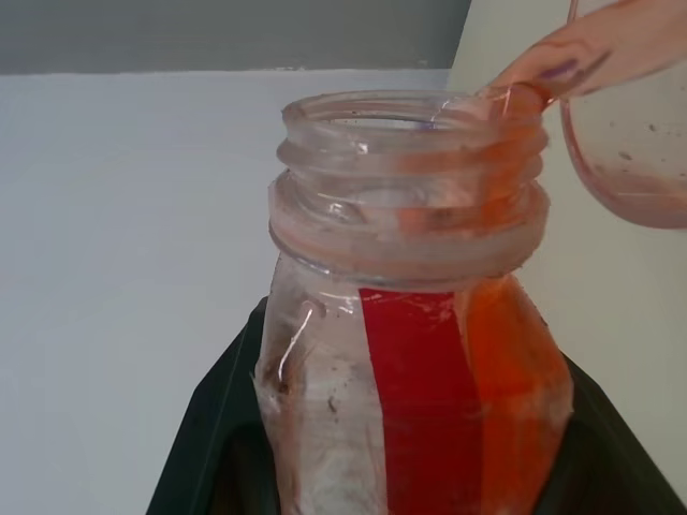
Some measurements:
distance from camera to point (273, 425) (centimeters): 6
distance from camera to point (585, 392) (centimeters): 7
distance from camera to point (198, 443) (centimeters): 6
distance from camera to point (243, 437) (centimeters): 6
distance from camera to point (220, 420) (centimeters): 6
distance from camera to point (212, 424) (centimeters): 6
